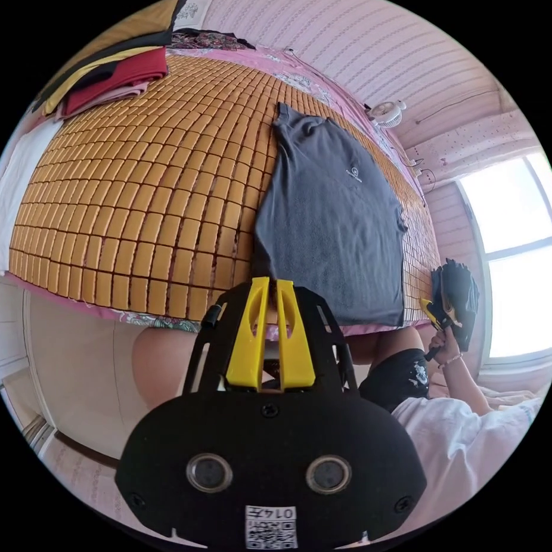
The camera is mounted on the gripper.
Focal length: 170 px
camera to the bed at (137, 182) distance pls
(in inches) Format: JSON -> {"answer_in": 6.9}
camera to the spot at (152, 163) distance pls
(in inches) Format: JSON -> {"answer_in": 7.5}
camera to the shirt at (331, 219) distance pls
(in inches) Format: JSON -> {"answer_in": 13.6}
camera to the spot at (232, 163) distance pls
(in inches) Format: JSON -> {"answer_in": 9.8}
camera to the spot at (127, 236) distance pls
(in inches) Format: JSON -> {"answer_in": 6.6}
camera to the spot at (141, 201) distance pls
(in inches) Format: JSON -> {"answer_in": 7.1}
